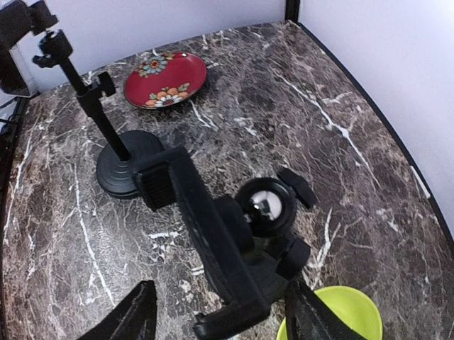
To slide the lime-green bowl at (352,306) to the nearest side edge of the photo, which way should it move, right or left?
right
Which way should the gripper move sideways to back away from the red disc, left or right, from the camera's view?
right
